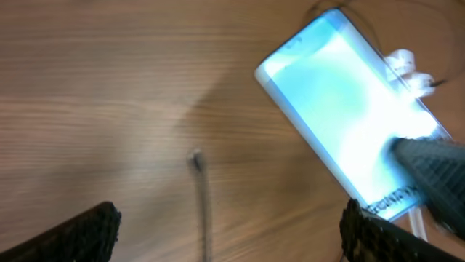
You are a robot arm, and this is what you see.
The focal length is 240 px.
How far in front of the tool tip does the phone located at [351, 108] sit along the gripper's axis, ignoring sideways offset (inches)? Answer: 4 in
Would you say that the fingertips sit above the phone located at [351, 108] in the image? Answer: no
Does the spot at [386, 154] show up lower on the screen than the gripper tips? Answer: no
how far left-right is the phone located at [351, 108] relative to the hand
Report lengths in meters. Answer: right 0.09 m
